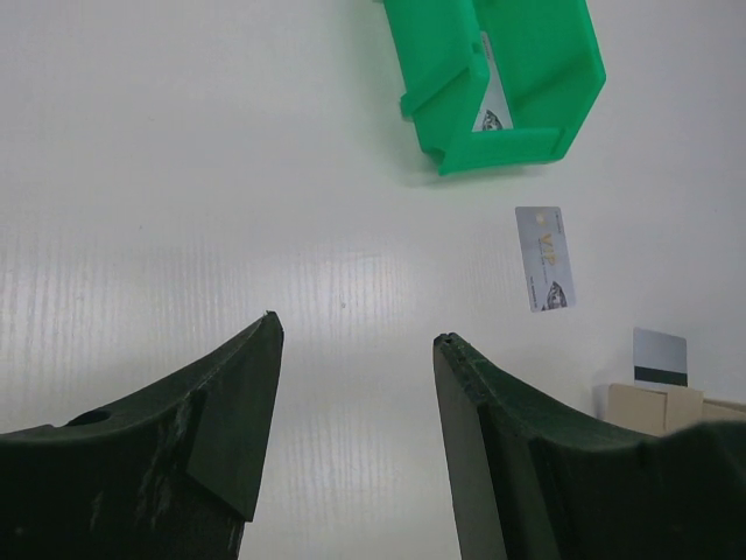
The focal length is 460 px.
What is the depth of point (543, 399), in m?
0.089
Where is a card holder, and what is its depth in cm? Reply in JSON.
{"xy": [653, 408], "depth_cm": 33.3}
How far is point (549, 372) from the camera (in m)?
0.359
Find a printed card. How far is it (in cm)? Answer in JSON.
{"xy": [544, 258], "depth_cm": 37.3}
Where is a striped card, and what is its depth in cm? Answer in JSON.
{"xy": [659, 356], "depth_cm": 43.1}
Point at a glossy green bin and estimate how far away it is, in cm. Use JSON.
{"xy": [548, 70], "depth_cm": 33.8}
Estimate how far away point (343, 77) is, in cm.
30.3
